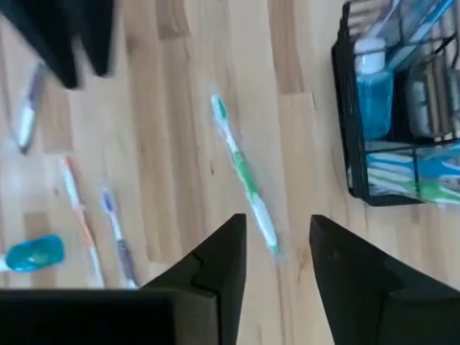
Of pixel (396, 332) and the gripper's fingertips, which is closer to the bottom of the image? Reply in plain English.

Pixel (396, 332) is nearer the bottom of the image than the gripper's fingertips.

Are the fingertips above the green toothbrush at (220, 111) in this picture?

No.

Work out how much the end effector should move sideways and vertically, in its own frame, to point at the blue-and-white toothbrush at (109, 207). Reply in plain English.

Aligning the claw with the blue-and-white toothbrush at (109, 207) in the end effector's frame takes 184 millimeters left and 119 millimeters down.

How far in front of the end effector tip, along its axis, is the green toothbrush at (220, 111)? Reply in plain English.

Something like 247 millimeters.

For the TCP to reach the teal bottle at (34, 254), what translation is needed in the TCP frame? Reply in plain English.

Shift 282 millimeters left, 177 millimeters down and 233 millimeters forward.

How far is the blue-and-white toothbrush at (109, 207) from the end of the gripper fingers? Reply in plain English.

332 millimeters in a straight line.

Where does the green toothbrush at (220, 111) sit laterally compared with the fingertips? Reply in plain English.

About 42 millimeters left, I think.

